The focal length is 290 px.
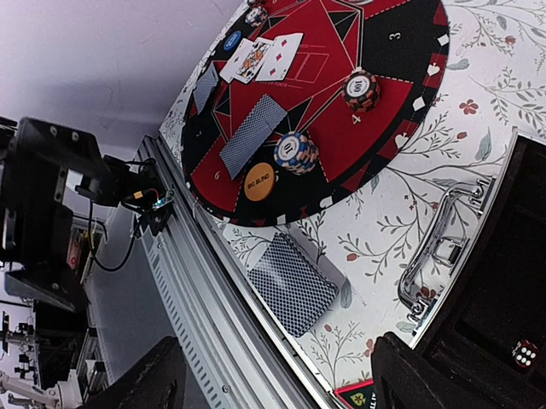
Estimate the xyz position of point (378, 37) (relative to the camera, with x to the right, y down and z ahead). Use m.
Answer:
(0.121, -0.193, 0.288)

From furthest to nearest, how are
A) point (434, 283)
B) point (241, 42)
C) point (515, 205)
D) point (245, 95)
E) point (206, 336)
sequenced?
point (241, 42)
point (245, 95)
point (206, 336)
point (434, 283)
point (515, 205)

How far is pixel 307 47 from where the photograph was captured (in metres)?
0.36

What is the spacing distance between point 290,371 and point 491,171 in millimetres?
281

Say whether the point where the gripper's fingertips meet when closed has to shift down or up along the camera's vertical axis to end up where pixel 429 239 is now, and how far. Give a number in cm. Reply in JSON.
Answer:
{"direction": "up", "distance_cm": 2.3}

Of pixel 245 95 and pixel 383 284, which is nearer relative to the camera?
pixel 383 284

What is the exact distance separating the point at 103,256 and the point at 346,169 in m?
0.71

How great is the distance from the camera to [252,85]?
421 mm

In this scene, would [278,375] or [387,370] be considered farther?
[278,375]

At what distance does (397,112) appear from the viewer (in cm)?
25.4

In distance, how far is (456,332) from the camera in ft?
0.54

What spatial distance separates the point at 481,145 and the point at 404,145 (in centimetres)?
7.2

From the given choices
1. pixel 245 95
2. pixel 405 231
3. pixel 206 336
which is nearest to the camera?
pixel 405 231

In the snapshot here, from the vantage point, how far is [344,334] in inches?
9.36

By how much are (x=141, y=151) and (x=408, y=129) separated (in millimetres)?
640

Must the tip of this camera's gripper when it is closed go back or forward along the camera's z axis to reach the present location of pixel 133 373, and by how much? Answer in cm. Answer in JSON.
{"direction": "back", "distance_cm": 2.8}

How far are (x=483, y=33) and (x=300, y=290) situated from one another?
315mm

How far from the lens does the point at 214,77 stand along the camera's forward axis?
0.51 metres

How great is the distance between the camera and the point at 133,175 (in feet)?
1.65

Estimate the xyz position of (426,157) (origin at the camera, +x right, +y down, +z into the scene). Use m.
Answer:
(0.132, -0.040, 0.228)

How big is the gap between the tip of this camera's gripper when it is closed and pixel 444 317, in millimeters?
132

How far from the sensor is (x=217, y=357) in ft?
1.07

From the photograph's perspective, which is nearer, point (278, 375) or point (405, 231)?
point (405, 231)

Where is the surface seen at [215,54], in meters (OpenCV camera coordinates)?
(-0.122, -0.308, 0.544)

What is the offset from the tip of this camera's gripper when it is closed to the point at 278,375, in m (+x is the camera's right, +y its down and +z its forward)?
(0.003, 0.132, 0.180)

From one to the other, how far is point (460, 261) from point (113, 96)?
0.72 metres

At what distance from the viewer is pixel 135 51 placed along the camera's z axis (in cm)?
55.6
